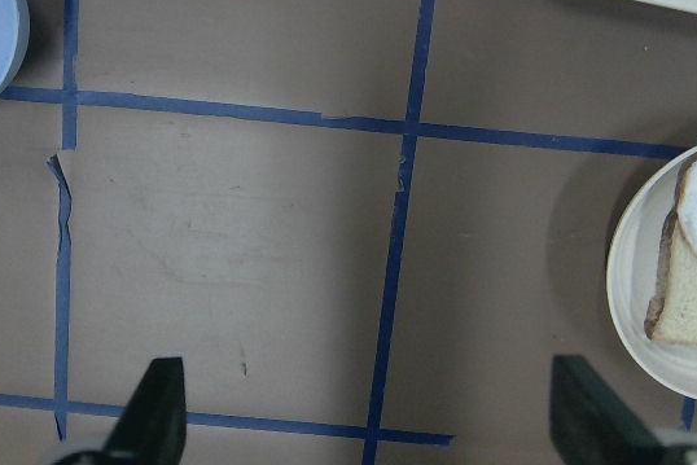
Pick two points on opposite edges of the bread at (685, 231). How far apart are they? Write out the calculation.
Actual size ≈ 12.9 cm
Opposite edges: (685, 167), (685, 343)
Size in pixels = 343 - 167 = 176 px
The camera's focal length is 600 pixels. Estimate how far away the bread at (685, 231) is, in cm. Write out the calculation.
Distance = focal length * actual size / size in pixels = 600 * 12.9 / 176 = 44.0 cm
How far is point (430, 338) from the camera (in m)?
0.449
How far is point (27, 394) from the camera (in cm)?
45.6
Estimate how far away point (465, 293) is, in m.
0.443
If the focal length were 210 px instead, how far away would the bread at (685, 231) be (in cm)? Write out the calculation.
Distance = focal length * actual size / size in pixels = 210 * 12.9 / 176 = 15.4 cm
